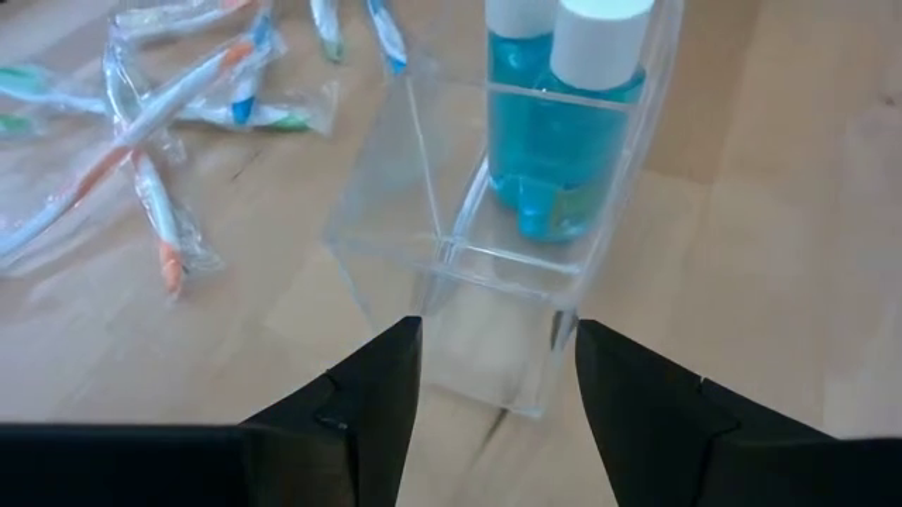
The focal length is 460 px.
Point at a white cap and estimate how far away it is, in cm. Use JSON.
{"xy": [599, 27], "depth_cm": 11.7}
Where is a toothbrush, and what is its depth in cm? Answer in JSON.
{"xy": [161, 107], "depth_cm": 22.4}
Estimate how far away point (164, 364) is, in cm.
17.0
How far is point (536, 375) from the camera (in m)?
0.16
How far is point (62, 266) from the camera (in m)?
0.20
